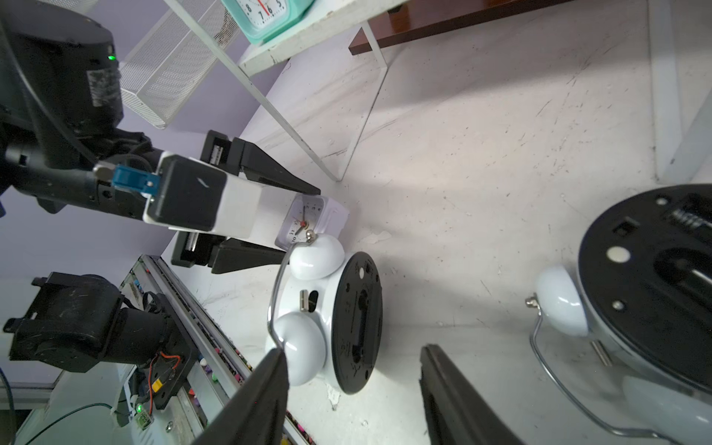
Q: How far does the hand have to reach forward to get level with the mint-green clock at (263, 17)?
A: Approximately 17 centimeters.
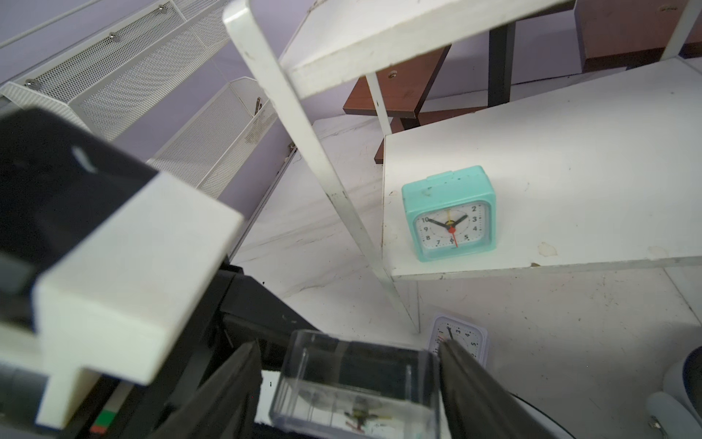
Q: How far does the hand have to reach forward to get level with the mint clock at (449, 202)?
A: Approximately 9 centimeters.
